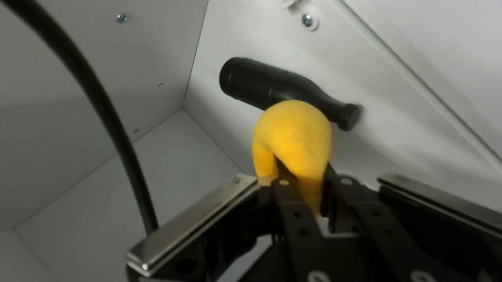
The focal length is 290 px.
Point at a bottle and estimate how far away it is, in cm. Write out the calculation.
Pixel: (259, 82)
Edges: (219, 72), (360, 117)
Apparent size = sqrt((360 - 219)^2 + (117 - 72)^2) = 148 px
Actual size ≈ 11.5 cm
Depth = focal length * actual size / apparent size = 290 * 11.5 / 148 = 22.5 cm
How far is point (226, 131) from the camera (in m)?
0.353
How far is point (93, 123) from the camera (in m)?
0.252
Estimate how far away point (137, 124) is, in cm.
32.6
